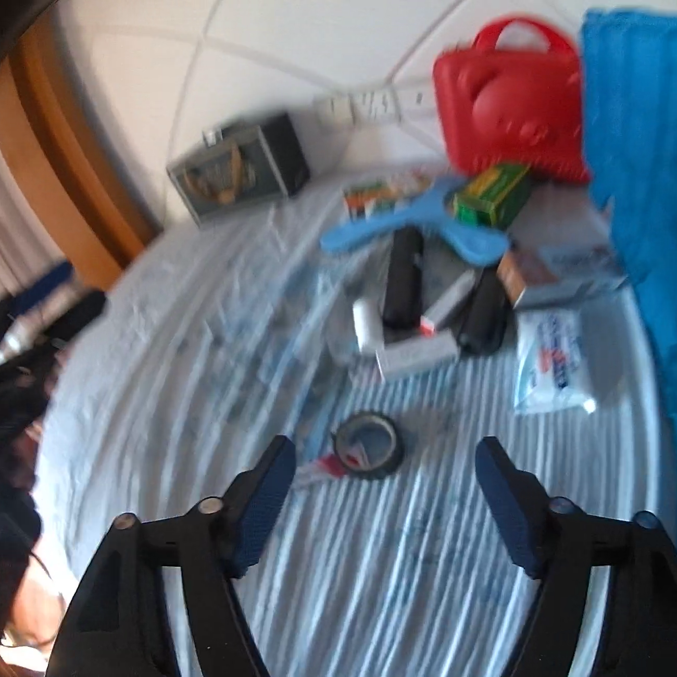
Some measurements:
[request] Can you tell me if the white packet is right or left of the black tape roll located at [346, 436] in this shot?
[reply] right
[request] For the red case located at [505, 104], the stationary target, which direction must the black tape roll be moved horizontally in the image?
[reply] right
[request] In image coordinates, must the white packet move up or down to reach the red case located at [505, 104]?
[reply] up
[request] To get to the red case located at [505, 104], does the black tape roll need to travel up or down in the frame?
[reply] up
